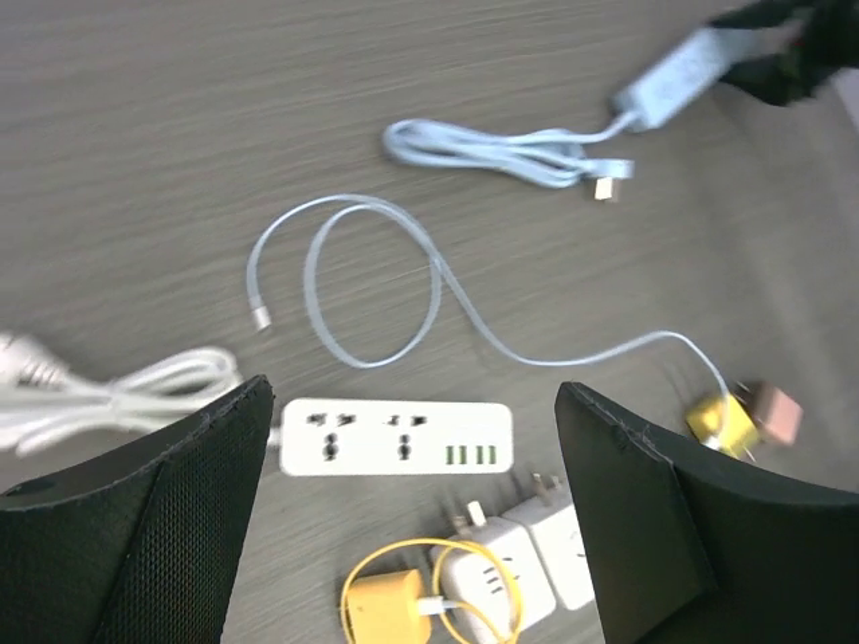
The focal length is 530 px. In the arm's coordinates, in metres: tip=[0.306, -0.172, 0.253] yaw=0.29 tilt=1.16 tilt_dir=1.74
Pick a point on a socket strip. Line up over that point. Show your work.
Socket strip: at (332, 436)
Going straight down, the gripper lands at: (338, 436)
Offset right in the picture: about -0.003 m
Offset up in the picture: about 0.000 m
Picture right, in the arm's axes = (cos(yaw), sin(yaw)) = (cos(0.29), sin(0.29)) = (0.958, 0.286)
Picture up, in the arm's axes = (-sin(yaw), cos(yaw)) = (-0.286, 0.958)
Move = offset right * picture right + offset up * picture up = -0.003 * (0.958, 0.286) + 0.000 * (-0.286, 0.958) = (-0.003, -0.001) m
New position = tip + move = (0.306, -0.172) + (-0.003, -0.001) = (0.303, -0.173) m
Distance to move = sqrt((-0.003)^2 + (-0.001)^2) = 0.003 m
Lined up already (within 0.02 m)? 0.003 < 0.02, so yes
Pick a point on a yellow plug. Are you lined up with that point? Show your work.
Yellow plug: at (385, 616)
Going straight down, the gripper lands at: (338, 436)
Offset right in the picture: about 0.034 m
Offset up in the picture: about -0.109 m
Picture right, in the arm's axes = (cos(yaw), sin(yaw)) = (cos(0.29), sin(0.29)) = (0.958, 0.286)
Picture up, in the arm's axes = (-sin(yaw), cos(yaw)) = (-0.286, 0.958)
Move = offset right * picture right + offset up * picture up = 0.034 * (0.958, 0.286) + (-0.109) * (-0.286, 0.958) = (0.064, -0.095) m
New position = tip + move = (0.306, -0.172) + (0.064, -0.095) = (0.370, -0.267) m
Distance to move = sqrt(0.064^2 + (-0.095)^2) = 0.115 m
Lined up (within 0.02 m)? 0.115 >= 0.02, so no
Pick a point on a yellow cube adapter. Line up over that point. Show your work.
Yellow cube adapter: at (738, 436)
Going straight down, the gripper lands at: (338, 436)
Offset right in the picture: about 0.331 m
Offset up in the picture: about 0.003 m
Picture right, in the arm's axes = (cos(yaw), sin(yaw)) = (cos(0.29), sin(0.29)) = (0.958, 0.286)
Picture up, in the arm's axes = (-sin(yaw), cos(yaw)) = (-0.286, 0.958)
Move = offset right * picture right + offset up * picture up = 0.331 * (0.958, 0.286) + 0.003 * (-0.286, 0.958) = (0.316, 0.098) m
New position = tip + move = (0.306, -0.172) + (0.316, 0.098) = (0.622, -0.074) m
Distance to move = sqrt(0.316^2 + 0.098^2) = 0.331 m
Lined up already (within 0.02 m)? 0.331 >= 0.02, so no
